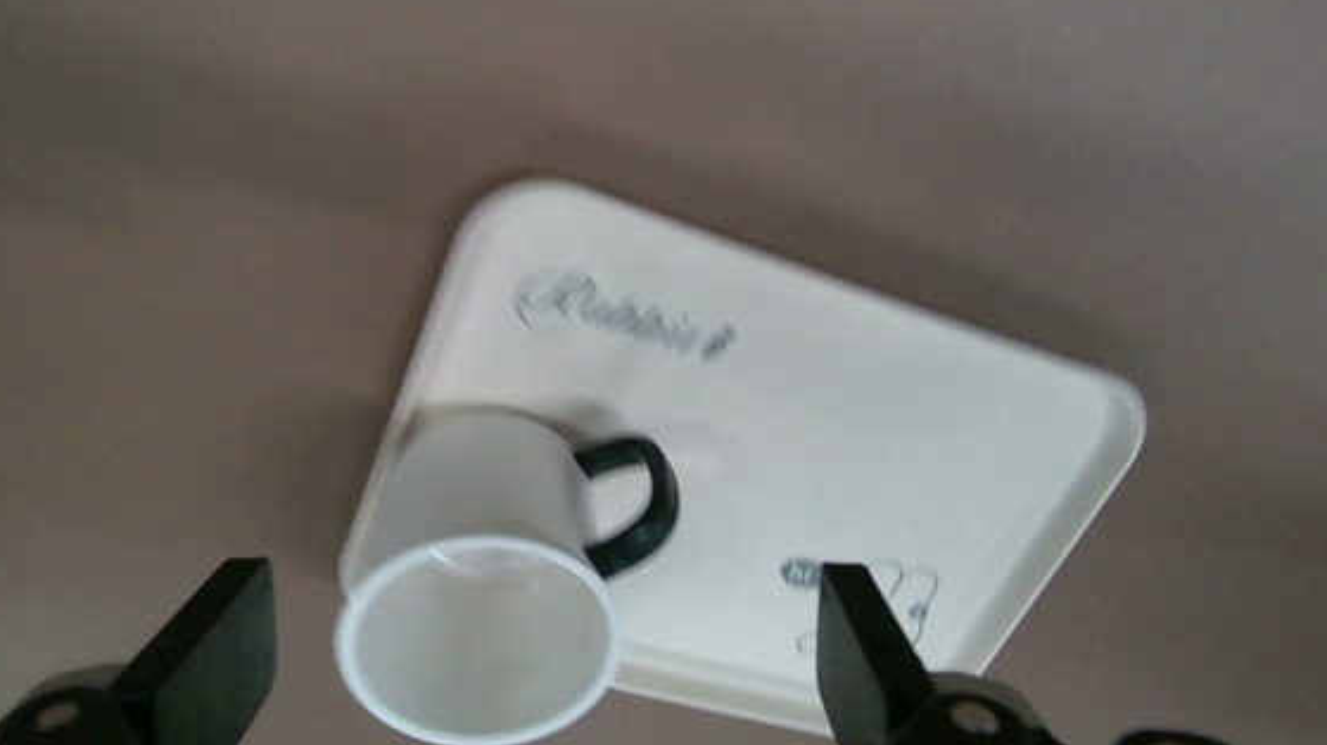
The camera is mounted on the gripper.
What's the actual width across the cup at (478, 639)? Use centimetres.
9.4

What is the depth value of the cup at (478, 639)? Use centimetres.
35.9

